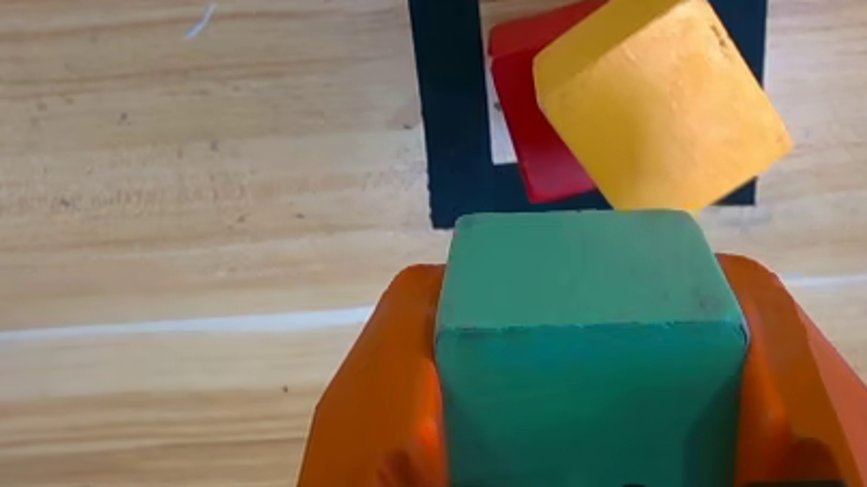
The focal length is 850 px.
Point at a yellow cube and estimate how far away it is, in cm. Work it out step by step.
Pixel: (649, 93)
Endpoints: (595, 11), (720, 198)
Size in the image = √((720 - 595)² + (198 - 11)²) = 225 px
Actual size ≈ 4.8 cm
Distance = focal length × actual size / size in the image = 850 × 4.8 / 225 = 18.1 cm
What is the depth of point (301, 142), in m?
0.25
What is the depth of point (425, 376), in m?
0.11
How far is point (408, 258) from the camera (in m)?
0.27
